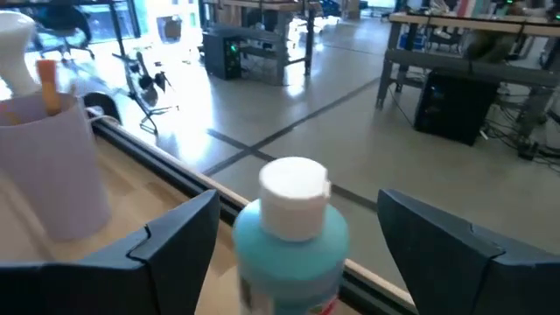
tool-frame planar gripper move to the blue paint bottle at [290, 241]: Left: 6 mm, then down: 13 mm.
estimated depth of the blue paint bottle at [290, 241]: 108 mm.
